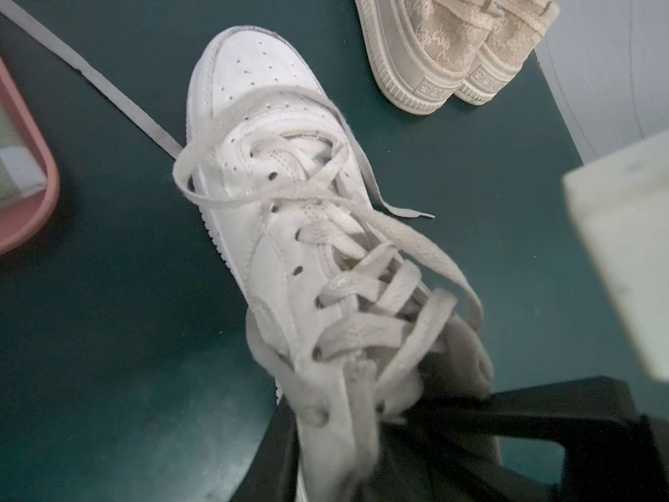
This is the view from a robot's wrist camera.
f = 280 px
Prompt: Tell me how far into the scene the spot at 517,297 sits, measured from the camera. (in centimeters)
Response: approx. 26.4 cm

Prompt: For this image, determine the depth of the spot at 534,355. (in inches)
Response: approx. 10.3 in

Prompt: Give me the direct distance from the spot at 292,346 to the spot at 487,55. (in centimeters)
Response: approx. 27.7 cm

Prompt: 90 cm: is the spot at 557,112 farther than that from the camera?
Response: nope

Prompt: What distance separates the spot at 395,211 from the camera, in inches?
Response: approx. 8.5 in

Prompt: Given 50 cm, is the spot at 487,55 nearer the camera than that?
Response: yep

